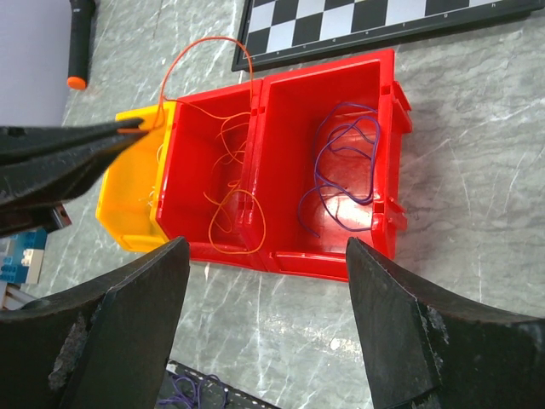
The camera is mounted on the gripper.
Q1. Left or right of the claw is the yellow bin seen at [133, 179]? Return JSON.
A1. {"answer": "left"}

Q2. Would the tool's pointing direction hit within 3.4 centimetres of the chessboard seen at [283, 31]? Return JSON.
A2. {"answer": false}

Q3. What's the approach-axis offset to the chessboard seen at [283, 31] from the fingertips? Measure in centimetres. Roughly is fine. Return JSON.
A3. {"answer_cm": 33}

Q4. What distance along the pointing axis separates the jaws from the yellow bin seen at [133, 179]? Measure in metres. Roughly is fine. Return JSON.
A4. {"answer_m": 0.23}

